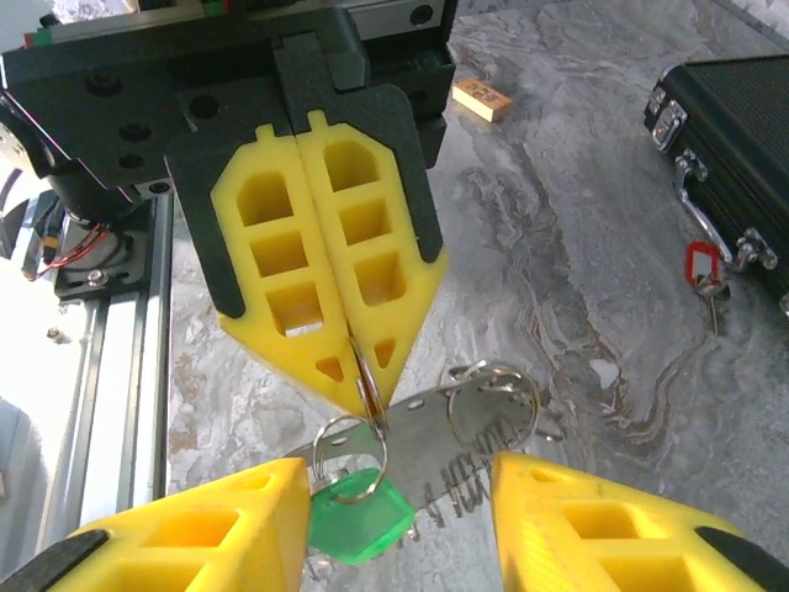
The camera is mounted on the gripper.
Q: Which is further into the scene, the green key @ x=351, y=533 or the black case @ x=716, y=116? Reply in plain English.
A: In terms of distance to the camera, between the green key @ x=351, y=533 and the black case @ x=716, y=116 the larger belongs to the black case.
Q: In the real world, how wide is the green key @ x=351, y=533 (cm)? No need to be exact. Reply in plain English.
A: A grasp on the green key @ x=351, y=533 requires a jaw opening of about 2 centimetres.
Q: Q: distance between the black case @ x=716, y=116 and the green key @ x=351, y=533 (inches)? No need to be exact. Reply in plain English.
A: The distance separating the black case @ x=716, y=116 and the green key @ x=351, y=533 is roughly 17 inches.
